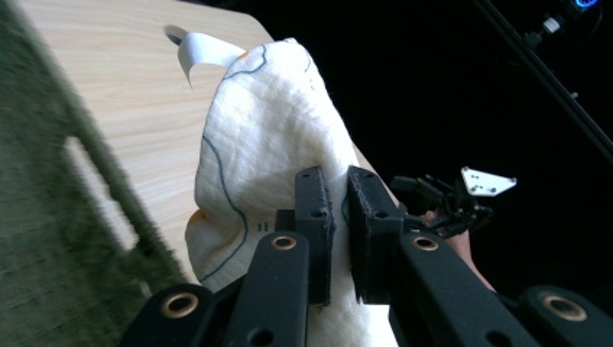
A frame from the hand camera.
Which object, pixel (x=551, y=25) or pixel (x=249, y=78), has more distance to the camera? Reply in plain English.
That would be pixel (x=551, y=25).

Quick one: depth of pixel (x=145, y=265)? Reply in plain English.
Looks like 17.4 cm.

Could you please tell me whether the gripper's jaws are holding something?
Yes, the gripper's jaws are holding something.

The cloth at (x=260, y=145) is how far from the camera? Reply in plain English.
About 10.4 cm from the camera.

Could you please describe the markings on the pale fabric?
The fabric has thin, wavy blue-grey lines on it.

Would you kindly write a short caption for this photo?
Black gripper grasping a white cloth

What's the distance from my viewpoint to pixel (x=268, y=263)? Reply in plain English.
About 6.3 cm.

